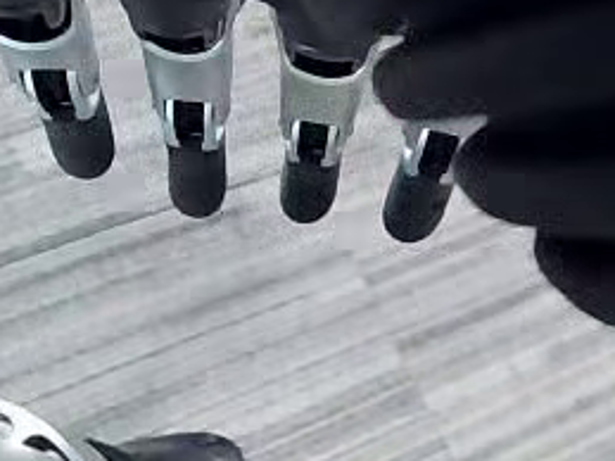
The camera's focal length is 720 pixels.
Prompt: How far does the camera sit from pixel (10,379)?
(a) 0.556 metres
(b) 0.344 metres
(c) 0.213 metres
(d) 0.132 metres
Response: a

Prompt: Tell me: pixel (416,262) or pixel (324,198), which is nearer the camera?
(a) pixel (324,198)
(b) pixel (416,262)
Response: a

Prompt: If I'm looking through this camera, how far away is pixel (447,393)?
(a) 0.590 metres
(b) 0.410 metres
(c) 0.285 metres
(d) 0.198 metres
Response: a

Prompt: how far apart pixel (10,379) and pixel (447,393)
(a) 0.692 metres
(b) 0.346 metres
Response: b

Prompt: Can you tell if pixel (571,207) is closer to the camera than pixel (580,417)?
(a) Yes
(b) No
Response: a

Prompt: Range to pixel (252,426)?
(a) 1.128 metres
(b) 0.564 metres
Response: b

